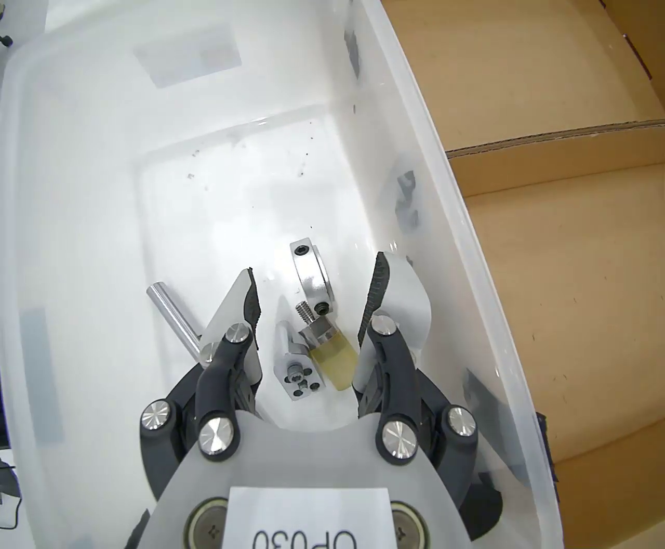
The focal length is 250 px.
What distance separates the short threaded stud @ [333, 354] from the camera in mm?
Maybe 166 mm.
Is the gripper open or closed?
It is open
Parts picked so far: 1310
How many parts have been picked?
1310 parts
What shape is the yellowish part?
Cylindrical
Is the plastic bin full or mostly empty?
Mostly empty
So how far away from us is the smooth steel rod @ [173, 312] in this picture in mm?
It's about 184 mm away.
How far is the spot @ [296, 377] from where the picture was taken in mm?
It's about 166 mm away.
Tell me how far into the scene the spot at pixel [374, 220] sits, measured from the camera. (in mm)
Roughly 187 mm.
